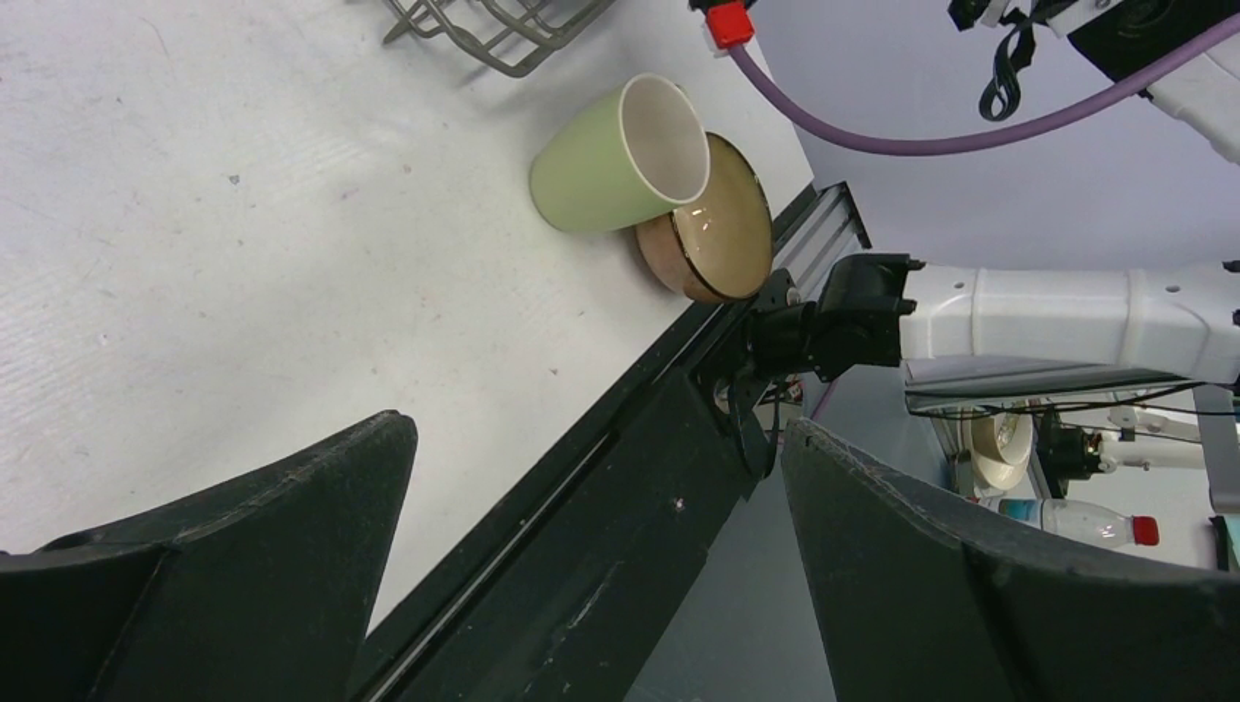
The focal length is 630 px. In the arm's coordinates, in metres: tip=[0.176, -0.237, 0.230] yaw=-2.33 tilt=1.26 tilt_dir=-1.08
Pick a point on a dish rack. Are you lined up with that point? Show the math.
Dish rack: at (527, 32)
Spot straight below the gripper: (284, 471)
Offset right in the image ≈ 0.061 m
Offset up in the image ≈ 0.229 m
Image right, in the arm's axes = (cos(yaw), sin(yaw)) = (cos(-2.33), sin(-2.33)) = (-0.688, -0.725)
Image up, in the arm's axes = (-sin(yaw), cos(yaw)) = (0.725, -0.688)
Move = offset right × image right + offset up × image up = 0.061 × (-0.688, -0.725) + 0.229 × (0.725, -0.688) = (0.124, -0.202) m
Goal = tip + move = (0.176, -0.237) + (0.124, -0.202) = (0.300, -0.439) m
Length of the move = √(0.124² + (-0.202)²) = 0.237 m
Lined up (within 0.02 m)? 0.237 ≥ 0.02, so no
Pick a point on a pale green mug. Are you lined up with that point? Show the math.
Pale green mug: at (622, 167)
Spot straight below the gripper: (284, 471)
Offset right in the image ≈ 0.129 m
Offset up in the image ≈ 0.175 m
Image right, in the arm's axes = (cos(yaw), sin(yaw)) = (cos(-2.33), sin(-2.33)) = (-0.688, -0.725)
Image up, in the arm's axes = (-sin(yaw), cos(yaw)) = (0.725, -0.688)
Move = offset right × image right + offset up × image up = 0.129 × (-0.688, -0.725) + 0.175 × (0.725, -0.688) = (0.038, -0.214) m
Goal = tip + move = (0.176, -0.237) + (0.038, -0.214) = (0.214, -0.451) m
Length of the move = √(0.038² + (-0.214)²) = 0.217 m
Lined up (within 0.02 m)? 0.217 ≥ 0.02, so no
